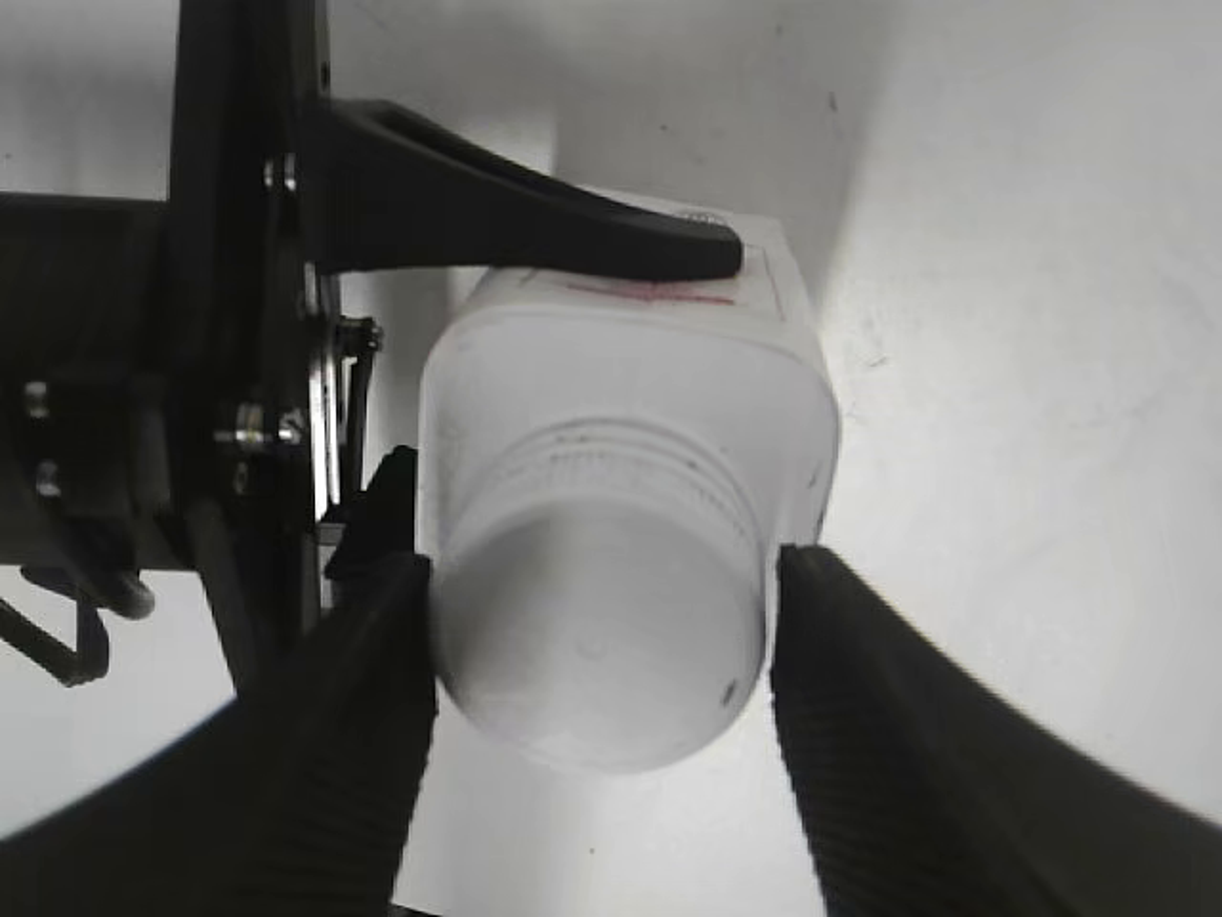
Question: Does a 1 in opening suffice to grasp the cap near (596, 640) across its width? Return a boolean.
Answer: false

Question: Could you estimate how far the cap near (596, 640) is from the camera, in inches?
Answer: roughly 4.2 in

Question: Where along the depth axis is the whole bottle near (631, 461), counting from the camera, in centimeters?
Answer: roughly 10.9 cm

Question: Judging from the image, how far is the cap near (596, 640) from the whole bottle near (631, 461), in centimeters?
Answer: roughly 2.1 cm

